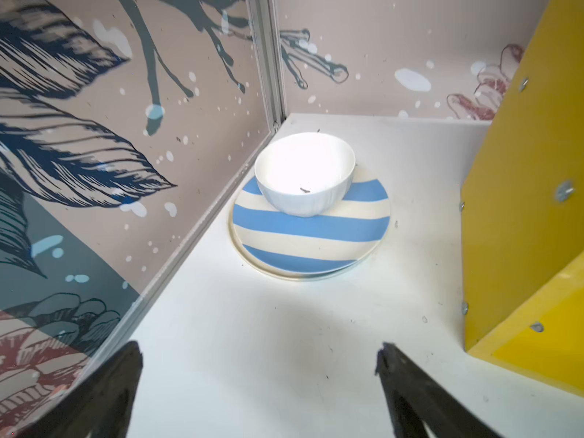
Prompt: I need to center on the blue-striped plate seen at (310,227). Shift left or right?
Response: Right, judging by the image.

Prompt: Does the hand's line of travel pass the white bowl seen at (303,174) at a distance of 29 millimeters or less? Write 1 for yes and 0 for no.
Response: 0

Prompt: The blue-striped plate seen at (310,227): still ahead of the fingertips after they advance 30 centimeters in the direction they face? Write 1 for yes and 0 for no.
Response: 0

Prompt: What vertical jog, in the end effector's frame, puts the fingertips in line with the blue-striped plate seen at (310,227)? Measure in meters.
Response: It's 0.066 meters down in the gripper's frame.

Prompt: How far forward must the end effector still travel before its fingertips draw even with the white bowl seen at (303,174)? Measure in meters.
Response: Roughly 0.271 meters.

